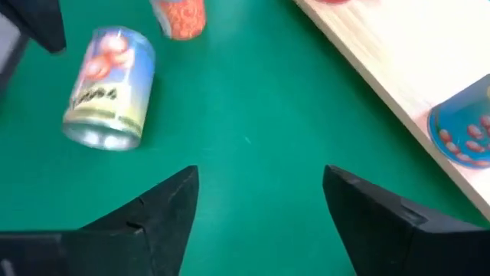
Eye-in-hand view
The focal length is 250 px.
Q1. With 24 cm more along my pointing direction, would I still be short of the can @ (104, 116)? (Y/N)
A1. N.

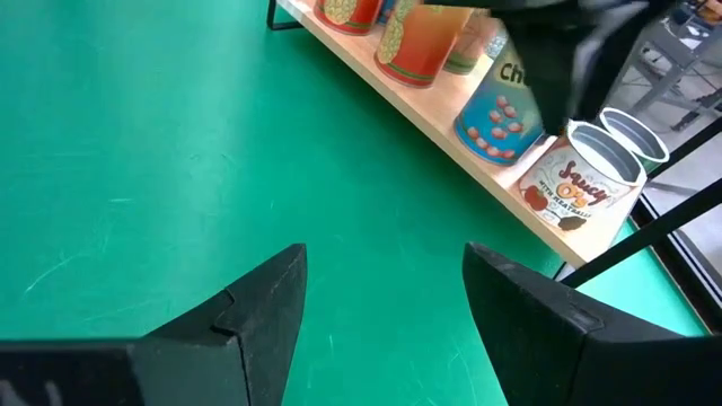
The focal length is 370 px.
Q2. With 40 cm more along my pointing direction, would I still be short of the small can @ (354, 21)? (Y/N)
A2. N.

